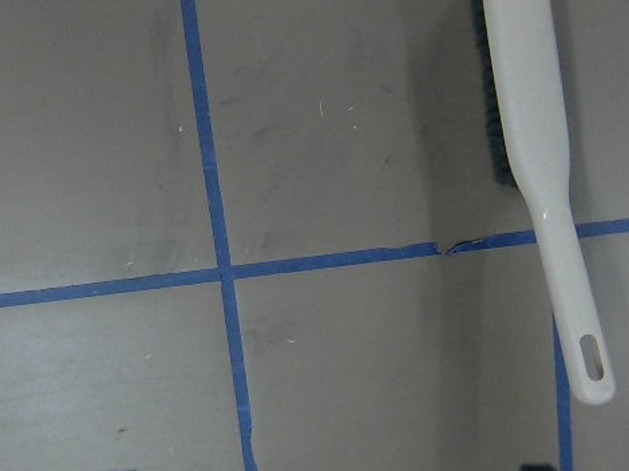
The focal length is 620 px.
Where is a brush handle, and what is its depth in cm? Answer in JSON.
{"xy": [589, 373], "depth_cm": 38.2}
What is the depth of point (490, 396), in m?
0.464
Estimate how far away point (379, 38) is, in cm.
42.5
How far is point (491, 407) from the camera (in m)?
0.465
